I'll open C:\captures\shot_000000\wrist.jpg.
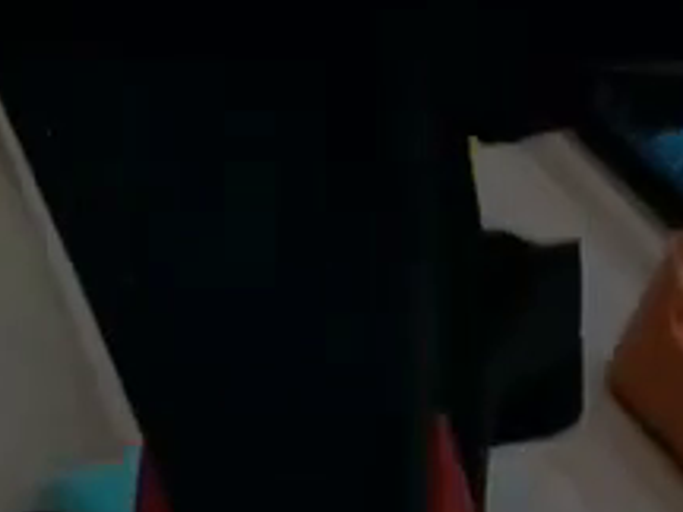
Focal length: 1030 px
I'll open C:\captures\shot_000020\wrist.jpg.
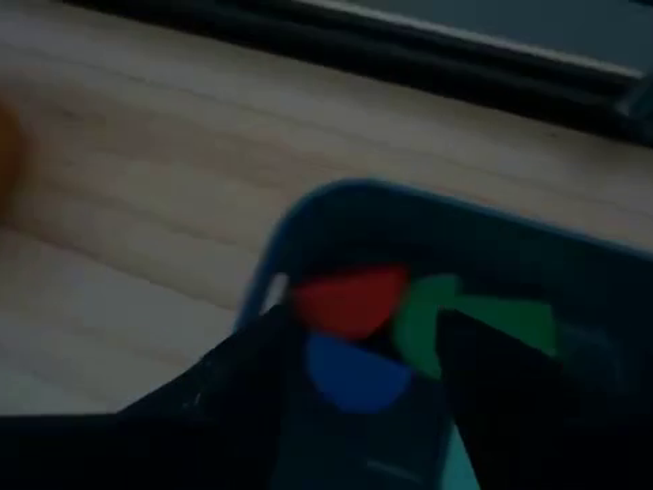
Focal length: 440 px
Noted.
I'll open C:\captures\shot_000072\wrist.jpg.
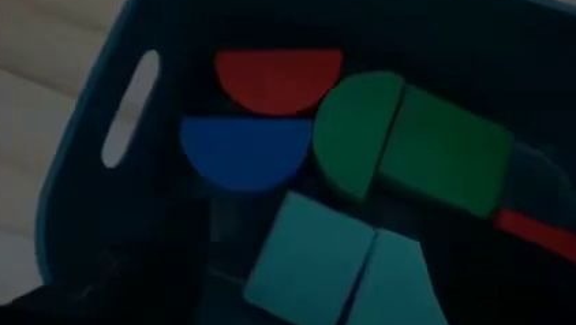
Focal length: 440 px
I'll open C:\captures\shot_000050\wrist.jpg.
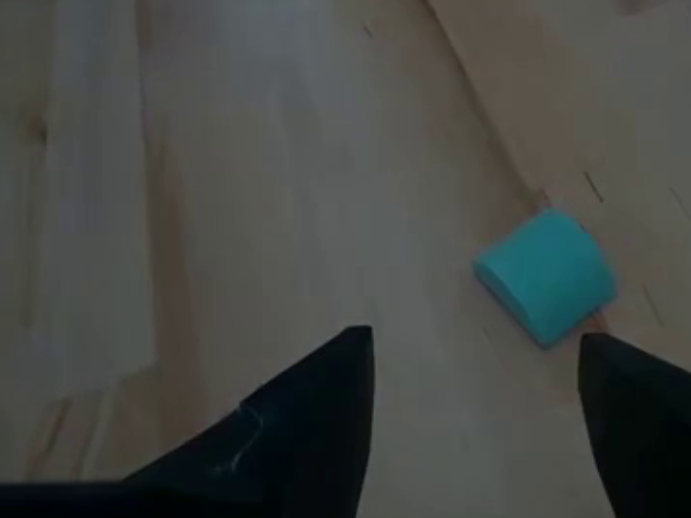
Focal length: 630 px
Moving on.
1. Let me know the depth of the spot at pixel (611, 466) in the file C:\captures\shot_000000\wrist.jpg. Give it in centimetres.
37 centimetres
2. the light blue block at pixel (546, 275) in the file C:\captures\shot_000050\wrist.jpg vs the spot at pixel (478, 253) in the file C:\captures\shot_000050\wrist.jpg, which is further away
The spot at pixel (478, 253) in the file C:\captures\shot_000050\wrist.jpg
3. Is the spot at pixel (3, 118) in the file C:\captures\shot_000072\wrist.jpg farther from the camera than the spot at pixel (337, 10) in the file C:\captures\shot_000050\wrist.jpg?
Nope
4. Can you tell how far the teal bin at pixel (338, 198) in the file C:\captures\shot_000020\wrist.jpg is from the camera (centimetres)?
15 centimetres
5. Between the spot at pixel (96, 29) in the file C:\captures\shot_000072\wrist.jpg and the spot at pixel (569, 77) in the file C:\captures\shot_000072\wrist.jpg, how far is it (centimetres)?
16 centimetres
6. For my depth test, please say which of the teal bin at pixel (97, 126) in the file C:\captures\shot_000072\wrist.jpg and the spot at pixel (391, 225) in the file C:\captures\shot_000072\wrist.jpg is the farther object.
The spot at pixel (391, 225) in the file C:\captures\shot_000072\wrist.jpg
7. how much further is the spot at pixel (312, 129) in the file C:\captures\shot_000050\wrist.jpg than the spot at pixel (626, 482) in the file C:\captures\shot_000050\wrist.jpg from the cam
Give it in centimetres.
18 centimetres
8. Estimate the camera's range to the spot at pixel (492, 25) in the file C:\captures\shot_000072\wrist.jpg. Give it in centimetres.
11 centimetres
